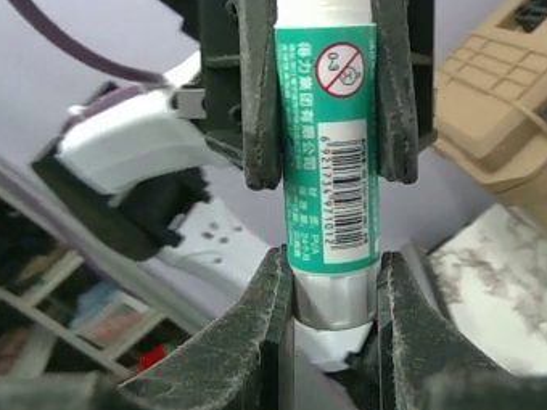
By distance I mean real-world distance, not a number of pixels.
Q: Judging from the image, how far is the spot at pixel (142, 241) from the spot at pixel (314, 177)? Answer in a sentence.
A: distance from the spot at pixel (142, 241) to the spot at pixel (314, 177) is roughly 0.424 m
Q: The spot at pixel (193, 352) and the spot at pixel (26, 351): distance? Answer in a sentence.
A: A string stretched from the spot at pixel (193, 352) to the spot at pixel (26, 351) would measure 2.915 m.
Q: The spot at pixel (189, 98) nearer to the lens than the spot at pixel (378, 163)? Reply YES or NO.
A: NO
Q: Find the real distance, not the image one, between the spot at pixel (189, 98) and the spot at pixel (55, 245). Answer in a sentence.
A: Going straight from the spot at pixel (189, 98) to the spot at pixel (55, 245) covers 2.551 m.
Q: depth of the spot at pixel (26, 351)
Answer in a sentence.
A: By my estimate, the spot at pixel (26, 351) is 2.774 m from the camera.
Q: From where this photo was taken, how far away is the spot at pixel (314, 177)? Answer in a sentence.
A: The spot at pixel (314, 177) appears at a camera distance of 0.116 m.
